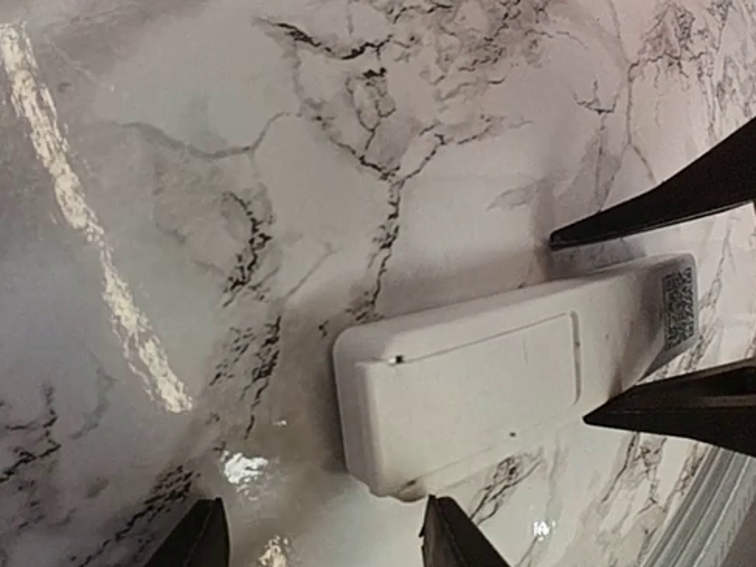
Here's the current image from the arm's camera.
The horizontal and vertical correction to target the QR code is 11.9 centimetres to the right and 1.5 centimetres up.
Along the tool axis, the QR code sits beyond the tool tip by 6.8 centimetres.
